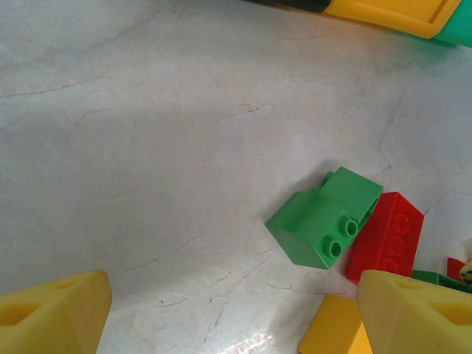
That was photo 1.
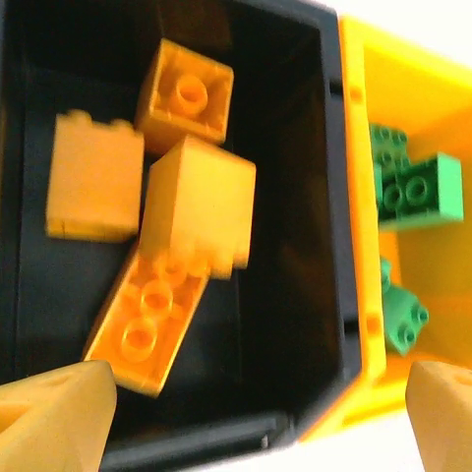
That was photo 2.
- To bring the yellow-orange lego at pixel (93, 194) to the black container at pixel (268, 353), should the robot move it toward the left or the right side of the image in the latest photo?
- right
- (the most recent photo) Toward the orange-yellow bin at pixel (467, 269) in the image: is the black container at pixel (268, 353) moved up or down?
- up
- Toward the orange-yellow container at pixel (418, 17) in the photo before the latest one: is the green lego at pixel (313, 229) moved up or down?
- up
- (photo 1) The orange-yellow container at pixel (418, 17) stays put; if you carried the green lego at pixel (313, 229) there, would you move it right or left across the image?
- right
